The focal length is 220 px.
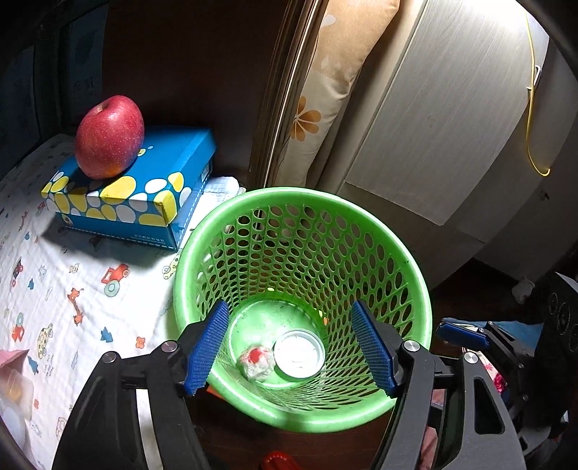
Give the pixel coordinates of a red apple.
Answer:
[108, 135]

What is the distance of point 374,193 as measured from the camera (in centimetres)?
56.9

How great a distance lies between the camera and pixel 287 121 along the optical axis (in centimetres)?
56.4

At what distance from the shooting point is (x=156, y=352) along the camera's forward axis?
0.068 m

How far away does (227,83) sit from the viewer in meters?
0.217

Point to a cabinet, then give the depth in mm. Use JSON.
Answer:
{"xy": [451, 119], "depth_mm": 350}

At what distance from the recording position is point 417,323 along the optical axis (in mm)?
209

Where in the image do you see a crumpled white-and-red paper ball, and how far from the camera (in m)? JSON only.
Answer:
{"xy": [255, 359], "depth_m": 0.319}

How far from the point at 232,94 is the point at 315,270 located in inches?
11.79

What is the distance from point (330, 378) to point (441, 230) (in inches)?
24.68

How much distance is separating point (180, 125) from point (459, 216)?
78.9cm

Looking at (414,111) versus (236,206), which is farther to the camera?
(414,111)

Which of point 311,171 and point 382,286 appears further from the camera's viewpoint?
point 311,171

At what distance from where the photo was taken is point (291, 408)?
142mm

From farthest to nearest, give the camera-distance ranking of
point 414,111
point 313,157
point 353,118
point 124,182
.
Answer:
1. point 313,157
2. point 353,118
3. point 414,111
4. point 124,182

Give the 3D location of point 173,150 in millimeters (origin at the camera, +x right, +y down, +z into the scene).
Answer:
(-132, -110, 215)

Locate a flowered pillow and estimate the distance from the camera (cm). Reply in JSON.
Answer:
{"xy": [325, 90], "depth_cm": 44.8}

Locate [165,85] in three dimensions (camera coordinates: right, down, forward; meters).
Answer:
(-0.171, -0.221, 0.213)

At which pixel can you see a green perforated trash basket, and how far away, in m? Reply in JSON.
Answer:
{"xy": [415, 289], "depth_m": 0.236}

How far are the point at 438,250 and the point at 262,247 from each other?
0.719 m

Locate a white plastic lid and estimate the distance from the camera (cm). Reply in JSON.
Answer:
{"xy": [297, 353], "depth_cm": 36.0}

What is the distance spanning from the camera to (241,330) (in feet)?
1.253

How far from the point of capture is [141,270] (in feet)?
0.695
